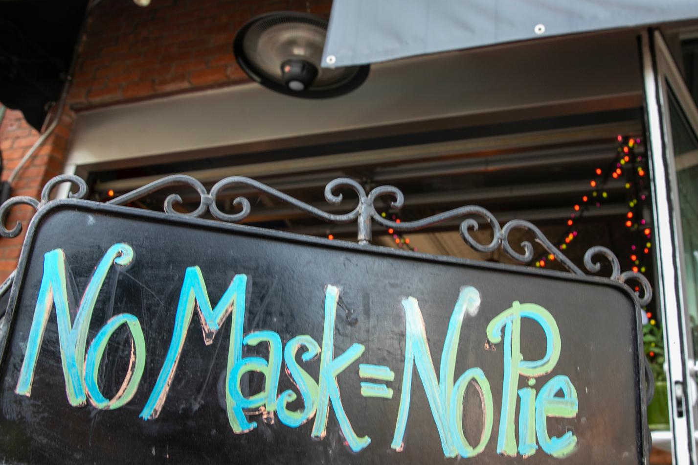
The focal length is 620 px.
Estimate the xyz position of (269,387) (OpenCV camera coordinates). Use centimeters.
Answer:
(-11, 20, 82)

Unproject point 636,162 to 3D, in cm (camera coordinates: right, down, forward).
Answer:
(137, -33, 301)

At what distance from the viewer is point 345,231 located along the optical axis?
12.8 ft

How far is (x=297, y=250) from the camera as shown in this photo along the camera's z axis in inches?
35.8

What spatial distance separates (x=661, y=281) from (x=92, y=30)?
11.6 feet

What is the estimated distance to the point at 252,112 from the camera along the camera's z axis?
10.8 ft

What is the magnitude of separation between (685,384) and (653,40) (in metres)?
1.15

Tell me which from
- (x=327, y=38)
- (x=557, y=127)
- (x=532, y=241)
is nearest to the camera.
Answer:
(x=327, y=38)

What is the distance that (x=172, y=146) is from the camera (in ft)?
11.2

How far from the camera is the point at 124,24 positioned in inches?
152

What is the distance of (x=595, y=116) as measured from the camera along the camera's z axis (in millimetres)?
2884

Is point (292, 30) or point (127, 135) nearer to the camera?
point (292, 30)

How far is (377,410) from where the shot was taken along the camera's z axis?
2.78 feet

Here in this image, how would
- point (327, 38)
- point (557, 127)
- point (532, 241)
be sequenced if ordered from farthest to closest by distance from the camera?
point (532, 241)
point (557, 127)
point (327, 38)

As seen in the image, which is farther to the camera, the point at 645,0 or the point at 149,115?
the point at 149,115

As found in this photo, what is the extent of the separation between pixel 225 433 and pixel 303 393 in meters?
0.11

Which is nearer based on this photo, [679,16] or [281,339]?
[281,339]

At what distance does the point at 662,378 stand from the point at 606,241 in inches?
74.3

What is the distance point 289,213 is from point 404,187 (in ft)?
2.46

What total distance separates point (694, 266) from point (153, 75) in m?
2.87

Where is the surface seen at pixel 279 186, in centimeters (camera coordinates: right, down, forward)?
(-41, -27, 367)

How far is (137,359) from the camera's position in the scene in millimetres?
793

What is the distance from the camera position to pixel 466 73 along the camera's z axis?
2894 millimetres
